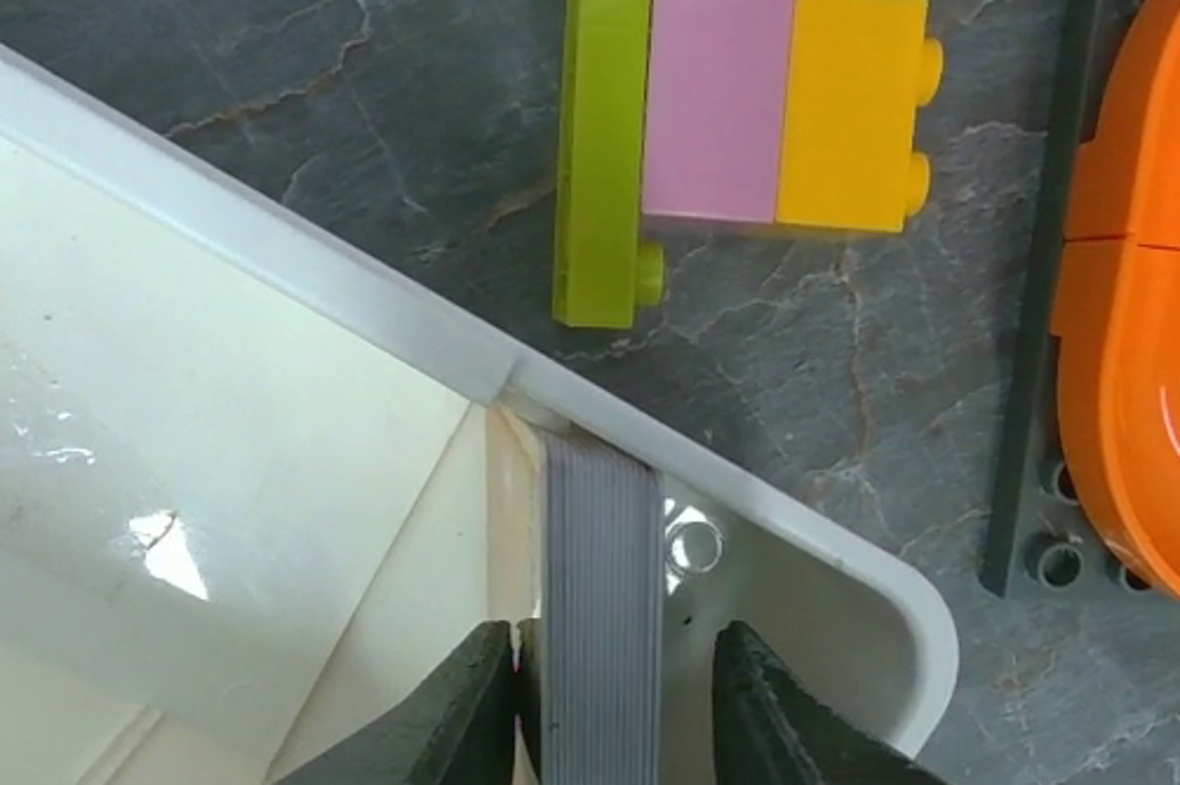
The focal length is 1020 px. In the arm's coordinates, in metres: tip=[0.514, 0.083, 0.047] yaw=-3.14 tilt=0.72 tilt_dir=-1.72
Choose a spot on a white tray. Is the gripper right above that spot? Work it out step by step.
White tray: pixel (78, 454)
Where the gripper would land: (613, 641)
Gap right in the picture ~ -0.084 m
Gap up in the picture ~ 0.025 m
Picture right, in the arm's axes = (cos(yaw), sin(yaw)) = (cos(-3.14), sin(-3.14)) = (-1.000, -0.002)
Picture up, in the arm's axes = (-sin(yaw), cos(yaw)) = (0.002, -1.000)
Move = gap right * picture right + gap up * picture up = -0.084 * (-1.000, -0.002) + 0.025 * (0.002, -1.000) = (0.084, -0.025) m
Target = tip + move = (0.514, 0.083) + (0.084, -0.025) = (0.598, 0.058) m
Length of the move = sqrt(0.084**2 + (-0.025)**2) = 0.088 m
Lined up (within 0.02 m)? 0.088 >= 0.02, so no
